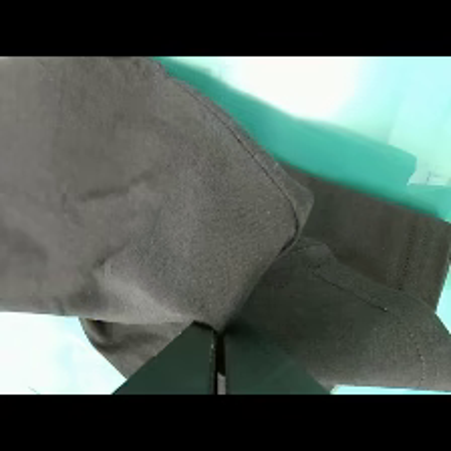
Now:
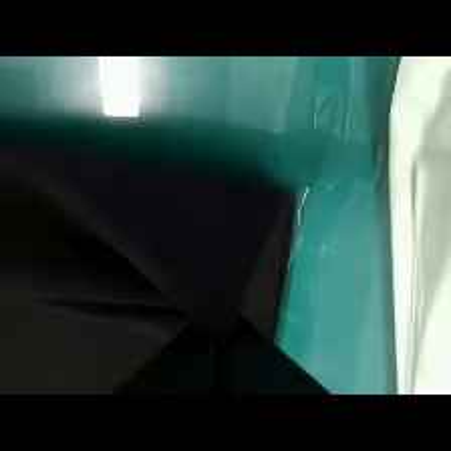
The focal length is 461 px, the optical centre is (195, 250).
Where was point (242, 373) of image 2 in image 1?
on the gripper
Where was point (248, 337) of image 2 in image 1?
on the gripper
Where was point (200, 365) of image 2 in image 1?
on the gripper
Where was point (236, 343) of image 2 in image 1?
on the gripper
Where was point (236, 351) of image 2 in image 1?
on the gripper
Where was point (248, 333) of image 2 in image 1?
on the gripper
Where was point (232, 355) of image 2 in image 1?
on the gripper
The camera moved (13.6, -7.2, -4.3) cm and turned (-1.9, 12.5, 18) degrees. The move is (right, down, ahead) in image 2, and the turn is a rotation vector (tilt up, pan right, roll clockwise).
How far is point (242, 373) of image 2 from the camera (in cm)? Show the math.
Same point in image 1: it moves with the camera, so can't triangulate
Depth ≈ 11.7 cm
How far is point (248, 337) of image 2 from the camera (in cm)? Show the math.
Same point in image 1: it moves with the camera, so can't triangulate
Depth ≈ 13.4 cm
